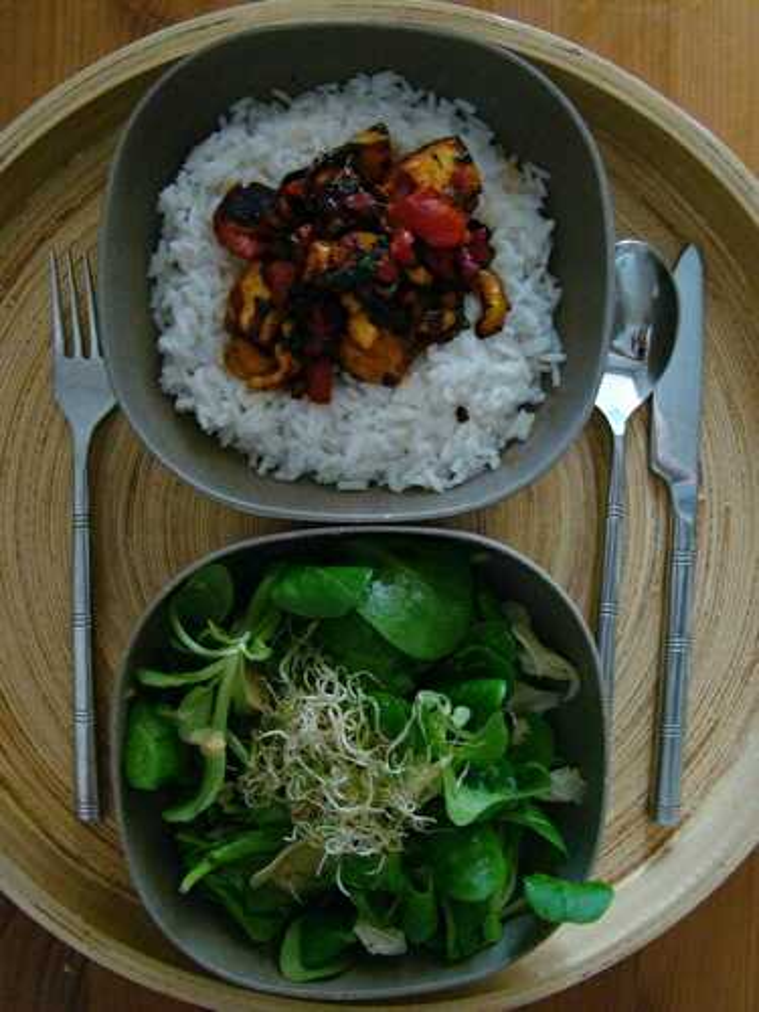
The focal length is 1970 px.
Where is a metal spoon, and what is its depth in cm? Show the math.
Pixel: (624, 401)
Edges: (608, 705), (644, 243)
Span in the image = sqrt((644 - 608)^2 + (705 - 243)^2) = 463 px
Real span ≈ 16.8 cm
Depth = focal length * real span / span in the image = 1970 * 16.8 / 463 = 71.5 cm
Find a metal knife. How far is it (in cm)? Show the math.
Pixel: (683, 521)
Edges: (666, 824), (691, 245)
Span in the image = sqrt((691 - 666)^2 + (824 - 245)^2) = 580 px
Real span ≈ 21.0 cm
Depth = focal length * real span / span in the image = 1970 * 21.0 / 580 = 71.3 cm
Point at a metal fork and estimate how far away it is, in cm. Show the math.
Pixel: (83, 417)
Edges: (67, 256), (88, 818)
Span in the image = sqrt((88 - 67)^2 + (818 - 256)^2) = 562 px
Real span ≈ 20.1 cm
Depth = focal length * real span / span in the image = 1970 * 20.1 / 562 = 70.5 cm
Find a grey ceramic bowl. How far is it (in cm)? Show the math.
Pixel: (294, 71)
Edges: (100, 286), (610, 205)
Span in the image = sqrt((610 - 100)^2 + (286 - 205)^2) = 516 px
Real span ≈ 18.1 cm
Depth = focal length * real span / span in the image = 1970 * 18.1 / 516 = 69.1 cm
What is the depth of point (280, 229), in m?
0.69
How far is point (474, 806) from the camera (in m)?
0.65
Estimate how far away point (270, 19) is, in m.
0.69
